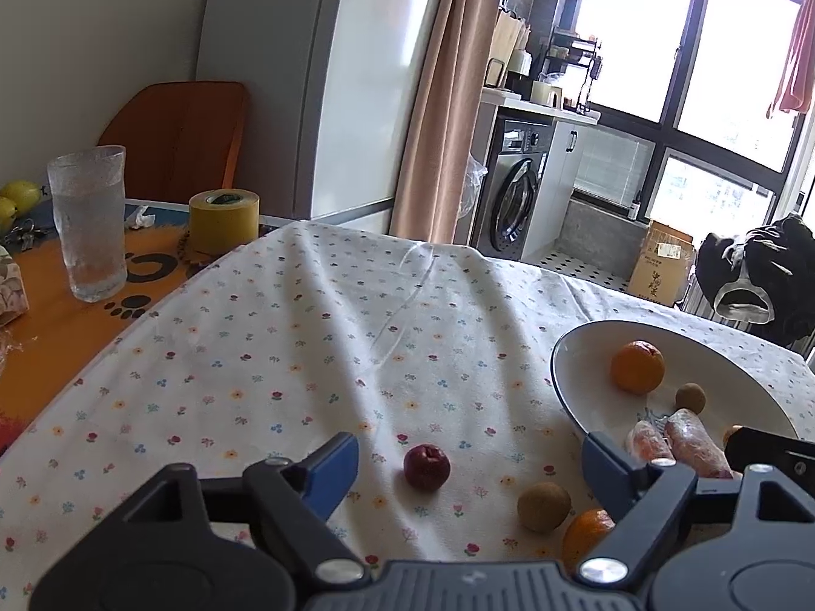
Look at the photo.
How wide does the hand have to open to take the small dark red fruit at (x=427, y=467)?
(A) 25 millimetres
(B) 3 millimetres
(C) 12 millimetres
(D) 6 millimetres
Answer:
(A) 25 millimetres
Looking at this photo, is the flowered tabletop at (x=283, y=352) or the brown round fruit at (x=543, y=506) farther from where the picture was taken?
(A) the flowered tabletop
(B) the brown round fruit
Answer:
(A) the flowered tabletop
what depth is the tangerine at
(A) 188 millimetres
(B) 290 millimetres
Answer:
(A) 188 millimetres
